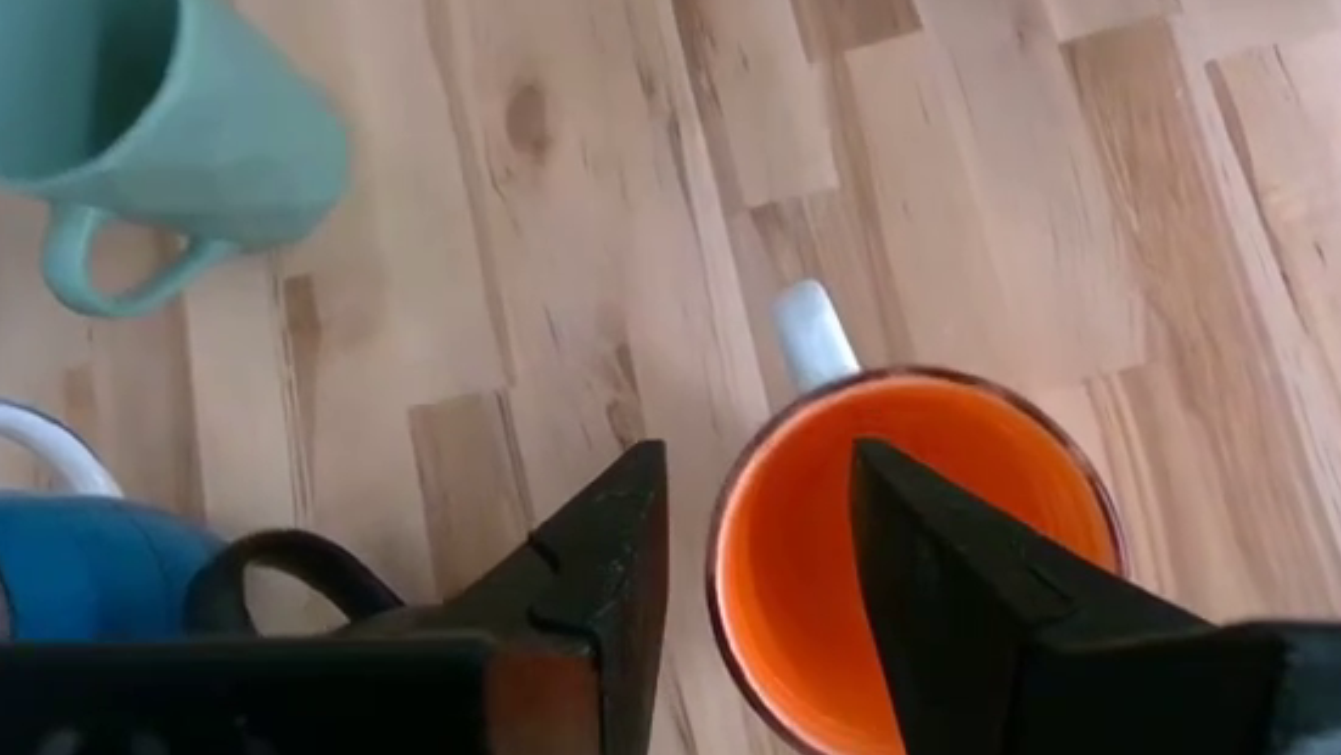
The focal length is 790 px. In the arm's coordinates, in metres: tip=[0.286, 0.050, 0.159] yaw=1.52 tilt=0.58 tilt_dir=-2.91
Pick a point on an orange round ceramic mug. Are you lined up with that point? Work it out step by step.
Orange round ceramic mug: pixel (787, 614)
Where the gripper would land: (798, 484)
Offset right in the picture ≈ -0.004 m
Offset up in the picture ≈ -0.029 m
Picture right, in the arm's axes = (cos(yaw), sin(yaw)) = (cos(1.52), sin(1.52)) = (0.051, 0.999)
Picture up, in the arm's axes = (-sin(yaw), cos(yaw)) = (-0.999, 0.051)
Move = offset right × picture right + offset up × picture up = -0.004 × (0.051, 0.999) + (-0.029) × (-0.999, 0.051) = (0.029, -0.005) m
Goal = tip + move = (0.286, 0.050) + (0.029, -0.005) = (0.315, 0.045) m
Distance to move = √(0.029² + (-0.005)²) = 0.029 m
Lined up (within 0.02 m)? 0.029 ≥ 0.02, so no
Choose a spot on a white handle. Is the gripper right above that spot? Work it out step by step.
White handle: pixel (818, 356)
Where the gripper would land: (798, 484)
Offset right in the picture ≈ 0.006 m
Offset up in the picture ≈ 0.029 m
Picture right, in the arm's axes = (cos(yaw), sin(yaw)) = (cos(1.52), sin(1.52)) = (0.051, 0.999)
Picture up, in the arm's axes = (-sin(yaw), cos(yaw)) = (-0.999, 0.051)
Move = offset right × picture right + offset up × picture up = 0.006 × (0.051, 0.999) + 0.029 × (-0.999, 0.051) = (-0.029, 0.007) m
Goal = tip + move = (0.286, 0.050) + (-0.029, 0.007) = (0.257, 0.057) m
Distance to move = √((-0.029)² + 0.007²) = 0.030 m
Lined up (within 0.02 m)? 0.030 ≥ 0.02, so no
